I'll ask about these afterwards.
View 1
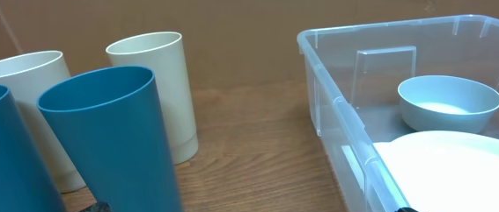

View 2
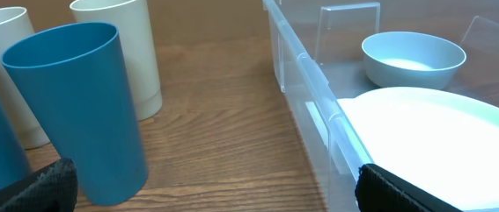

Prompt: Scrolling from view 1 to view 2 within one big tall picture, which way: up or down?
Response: Down

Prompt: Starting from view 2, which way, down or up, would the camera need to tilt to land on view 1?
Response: Up

